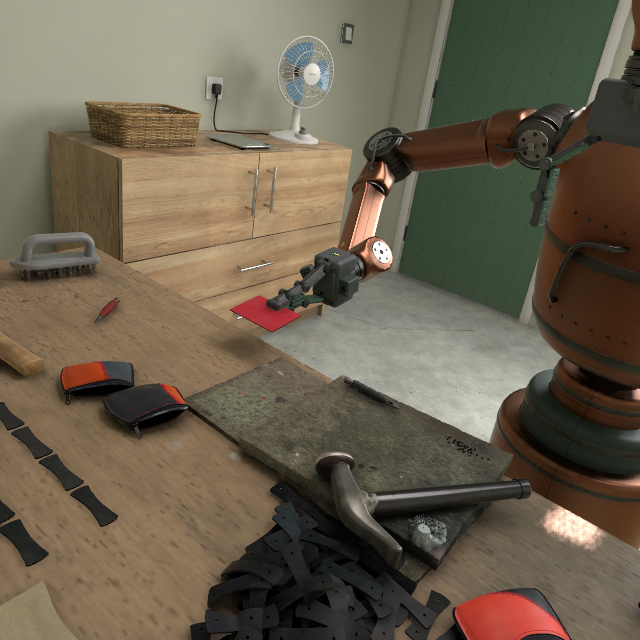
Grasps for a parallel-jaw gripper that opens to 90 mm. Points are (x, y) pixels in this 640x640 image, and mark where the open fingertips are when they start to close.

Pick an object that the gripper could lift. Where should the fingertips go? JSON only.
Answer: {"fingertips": [[365, 403], [383, 393]]}

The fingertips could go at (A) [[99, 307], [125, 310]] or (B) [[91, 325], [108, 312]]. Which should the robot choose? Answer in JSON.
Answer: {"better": "A", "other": "finger_hits_object"}

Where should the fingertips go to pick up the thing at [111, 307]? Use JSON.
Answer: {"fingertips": [[98, 308], [121, 311]]}

